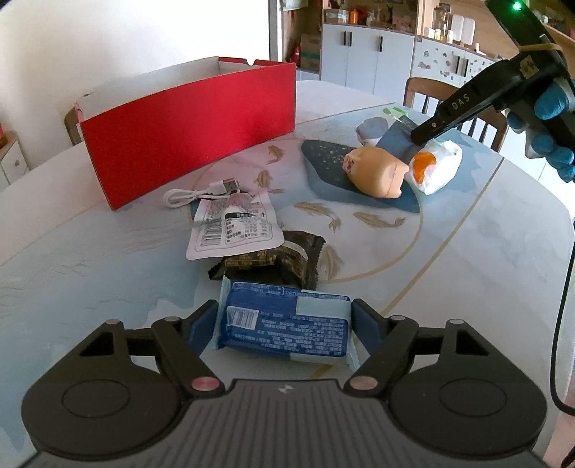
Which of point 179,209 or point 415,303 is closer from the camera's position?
point 415,303

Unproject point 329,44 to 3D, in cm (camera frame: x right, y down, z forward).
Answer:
(42.3, -189.5, 208.2)

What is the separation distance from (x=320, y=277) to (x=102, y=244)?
0.204 m

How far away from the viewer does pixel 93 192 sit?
281 mm

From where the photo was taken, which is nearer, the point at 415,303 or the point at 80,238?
the point at 415,303

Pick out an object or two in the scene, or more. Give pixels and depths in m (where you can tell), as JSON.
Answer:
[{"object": "blue snack packet", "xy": [285, 329], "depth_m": 0.133}, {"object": "orange pig toy", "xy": [376, 172], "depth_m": 0.227}, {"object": "white USB cable", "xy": [201, 192]}, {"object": "black snack packet", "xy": [272, 262], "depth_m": 0.169}, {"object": "white sachet", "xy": [234, 226], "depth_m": 0.186}, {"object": "red open box", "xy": [187, 126], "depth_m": 0.262}]

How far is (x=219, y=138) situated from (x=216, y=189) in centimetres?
9.1

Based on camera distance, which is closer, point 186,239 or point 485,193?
point 186,239

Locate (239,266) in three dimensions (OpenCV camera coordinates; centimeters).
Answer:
(-2.9, 1.7, 17.0)

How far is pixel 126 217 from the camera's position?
243 millimetres

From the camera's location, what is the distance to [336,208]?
0.824 ft

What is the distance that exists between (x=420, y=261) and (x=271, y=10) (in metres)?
3.319

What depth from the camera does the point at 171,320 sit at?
9.8 centimetres

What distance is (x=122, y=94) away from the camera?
332 millimetres

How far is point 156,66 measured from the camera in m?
0.880

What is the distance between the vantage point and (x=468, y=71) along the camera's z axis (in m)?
1.286

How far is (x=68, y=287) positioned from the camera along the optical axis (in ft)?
0.586

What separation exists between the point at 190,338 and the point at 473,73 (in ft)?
7.106
